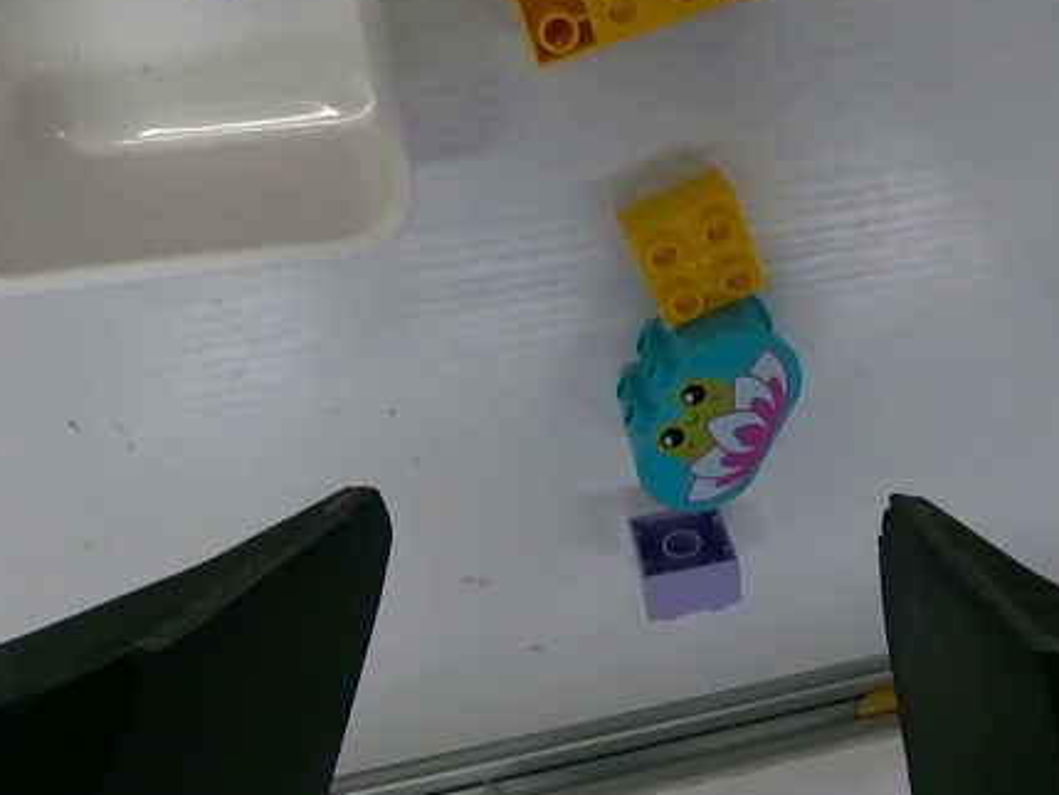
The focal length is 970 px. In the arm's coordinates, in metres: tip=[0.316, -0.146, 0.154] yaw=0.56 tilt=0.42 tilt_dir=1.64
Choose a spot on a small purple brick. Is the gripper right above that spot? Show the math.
Small purple brick: at (687, 556)
Where the gripper would land: (533, 222)
Offset right in the picture ≈ 0.042 m
Offset up in the picture ≈ -0.110 m
Picture right, in the arm's axes = (cos(yaw), sin(yaw)) = (cos(0.56), sin(0.56)) = (0.847, 0.531)
Picture up, in the arm's axes = (-sin(yaw), cos(yaw)) = (-0.531, 0.847)
Move = offset right × picture right + offset up × picture up = 0.042 × (0.847, 0.531) + (-0.110) × (-0.531, 0.847) = (0.094, -0.071) m
New position = tip + move = (0.316, -0.146) + (0.094, -0.071) = (0.410, -0.217) m
Distance to move = √(0.094² + (-0.071)²) = 0.118 m
Lined up (within 0.02 m)? 0.118 ≥ 0.02, so no
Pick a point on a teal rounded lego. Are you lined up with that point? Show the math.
Teal rounded lego: at (709, 391)
Where the gripper would land: (533, 222)
Offset right in the picture ≈ 0.044 m
Offset up in the picture ≈ -0.043 m
Picture right, in the arm's axes = (cos(yaw), sin(yaw)) = (cos(0.56), sin(0.56)) = (0.847, 0.531)
Picture up, in the arm's axes = (-sin(yaw), cos(yaw)) = (-0.531, 0.847)
Move = offset right × picture right + offset up × picture up = 0.044 × (0.847, 0.531) + (-0.043) × (-0.531, 0.847) = (0.060, -0.013) m
New position = tip + move = (0.316, -0.146) + (0.060, -0.013) = (0.376, -0.159) m
Distance to move = √(0.060² + (-0.013)²) = 0.061 m
Lined up (within 0.02 m)? 0.061 ≥ 0.02, so no
